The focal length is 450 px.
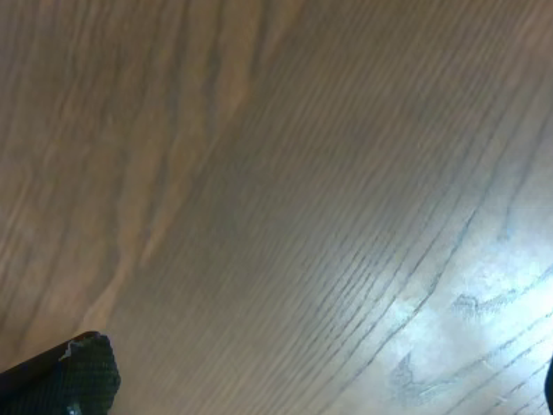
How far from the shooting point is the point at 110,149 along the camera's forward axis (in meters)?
0.287

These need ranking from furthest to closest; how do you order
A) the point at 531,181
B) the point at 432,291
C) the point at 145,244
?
the point at 145,244 > the point at 432,291 > the point at 531,181

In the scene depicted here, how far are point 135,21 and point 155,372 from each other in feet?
0.770

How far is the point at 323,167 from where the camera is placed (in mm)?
269

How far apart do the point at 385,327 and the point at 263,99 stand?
166 mm

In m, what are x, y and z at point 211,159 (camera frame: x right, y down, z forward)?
(-0.038, -0.029, 0.278)

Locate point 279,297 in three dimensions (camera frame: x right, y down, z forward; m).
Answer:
(0.003, 0.059, 0.300)

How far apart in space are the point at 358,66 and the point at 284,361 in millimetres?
201

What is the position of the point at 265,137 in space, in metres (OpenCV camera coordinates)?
(-0.006, -0.041, 0.269)

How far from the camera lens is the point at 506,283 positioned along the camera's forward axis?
10.74 inches

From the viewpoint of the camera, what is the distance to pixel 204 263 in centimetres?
30.1

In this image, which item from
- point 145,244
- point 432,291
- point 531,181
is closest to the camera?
point 531,181

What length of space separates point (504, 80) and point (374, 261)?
131mm

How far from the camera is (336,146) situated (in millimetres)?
264

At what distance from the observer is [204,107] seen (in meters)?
0.269

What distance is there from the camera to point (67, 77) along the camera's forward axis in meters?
0.277

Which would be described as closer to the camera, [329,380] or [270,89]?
[270,89]

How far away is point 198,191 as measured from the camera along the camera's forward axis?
28.6cm

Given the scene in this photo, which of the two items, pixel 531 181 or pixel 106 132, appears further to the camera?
pixel 106 132

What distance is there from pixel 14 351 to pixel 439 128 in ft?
1.096

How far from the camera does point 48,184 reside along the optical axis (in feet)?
0.989

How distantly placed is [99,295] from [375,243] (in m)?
0.190

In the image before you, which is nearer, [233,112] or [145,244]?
[233,112]
